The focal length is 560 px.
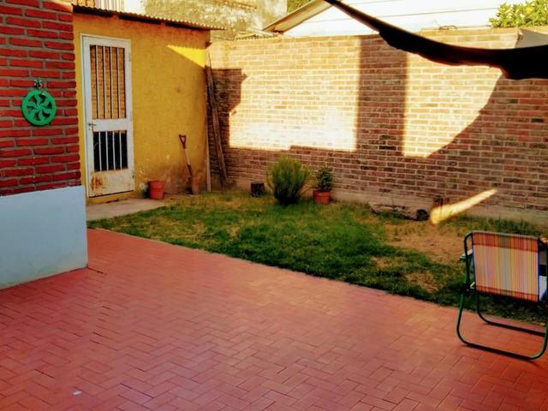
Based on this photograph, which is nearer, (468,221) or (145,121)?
(468,221)

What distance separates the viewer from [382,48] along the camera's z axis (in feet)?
30.2

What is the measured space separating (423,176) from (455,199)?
0.64 metres

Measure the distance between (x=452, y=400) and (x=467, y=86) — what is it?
236 inches

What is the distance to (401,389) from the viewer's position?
3.73 metres

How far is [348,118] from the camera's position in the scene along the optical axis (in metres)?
9.74

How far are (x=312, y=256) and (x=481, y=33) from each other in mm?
4356

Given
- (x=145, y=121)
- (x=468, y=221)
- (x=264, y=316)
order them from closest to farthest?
(x=264, y=316), (x=468, y=221), (x=145, y=121)

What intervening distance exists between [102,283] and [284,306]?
75.0 inches

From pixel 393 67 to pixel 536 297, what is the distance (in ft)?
18.9

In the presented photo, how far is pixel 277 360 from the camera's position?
13.5 ft

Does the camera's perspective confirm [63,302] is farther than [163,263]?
No

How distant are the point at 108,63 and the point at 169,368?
700cm

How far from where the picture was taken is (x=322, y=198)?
9.83 metres

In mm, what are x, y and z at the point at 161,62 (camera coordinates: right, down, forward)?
(-2094, -2656, 10568)

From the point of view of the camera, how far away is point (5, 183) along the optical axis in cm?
540

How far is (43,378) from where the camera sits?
3.81 meters

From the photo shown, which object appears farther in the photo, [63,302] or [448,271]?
[448,271]

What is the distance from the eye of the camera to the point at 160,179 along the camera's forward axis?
10.8 metres

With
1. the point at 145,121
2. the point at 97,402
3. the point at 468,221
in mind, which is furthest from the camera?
the point at 145,121

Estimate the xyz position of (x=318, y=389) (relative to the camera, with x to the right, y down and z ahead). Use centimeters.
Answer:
(30, 122, 372)

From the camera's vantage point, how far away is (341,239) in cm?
754

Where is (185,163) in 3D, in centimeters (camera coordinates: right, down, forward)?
(-177, -85, 1132)
